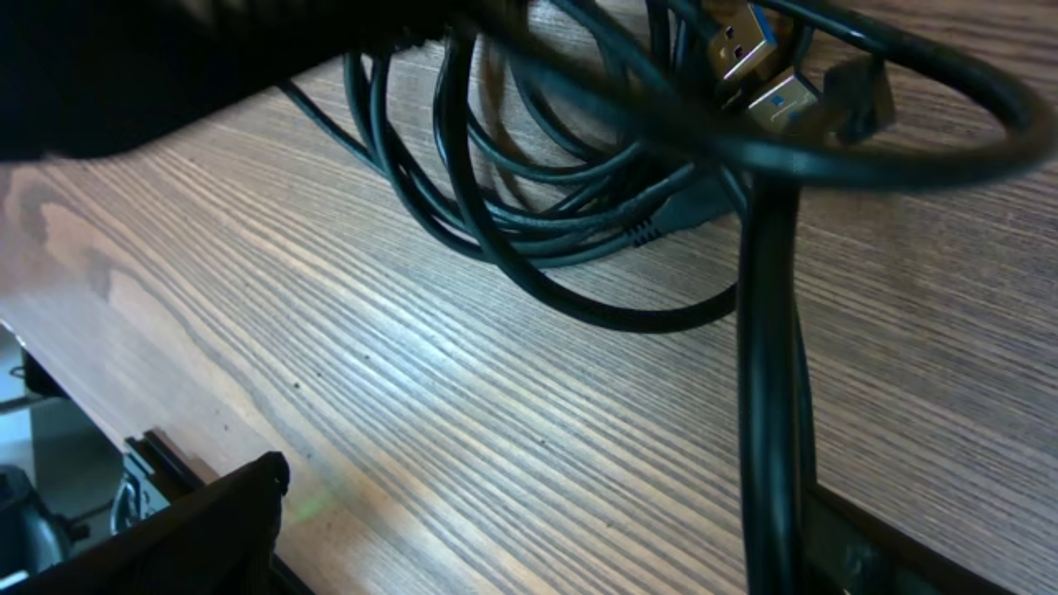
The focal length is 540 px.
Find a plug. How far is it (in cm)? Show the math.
Pixel: (787, 96)
Edges: (767, 85), (797, 116)
Span in the image = √((797 - 767)² + (116 - 85)²) = 43 px
Real span ≈ 1.0 cm
Depth = focal length × real span / span in the image = 540 × 1.0 / 43 = 12.6 cm
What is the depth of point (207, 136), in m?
0.306
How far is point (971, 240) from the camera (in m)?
0.133
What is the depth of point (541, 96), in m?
0.187
